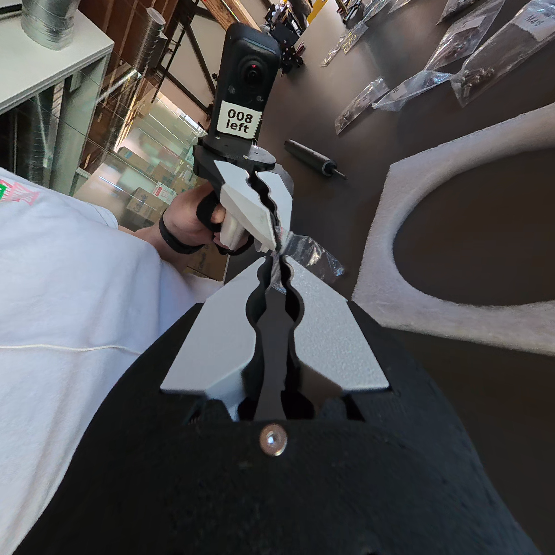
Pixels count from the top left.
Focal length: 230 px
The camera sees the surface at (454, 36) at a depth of 0.196 m.
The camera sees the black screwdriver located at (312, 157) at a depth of 0.264 m.
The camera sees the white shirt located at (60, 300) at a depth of 0.184 m.
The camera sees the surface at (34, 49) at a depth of 2.367 m.
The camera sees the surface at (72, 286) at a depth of 0.196 m.
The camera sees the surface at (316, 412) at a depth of 0.079 m.
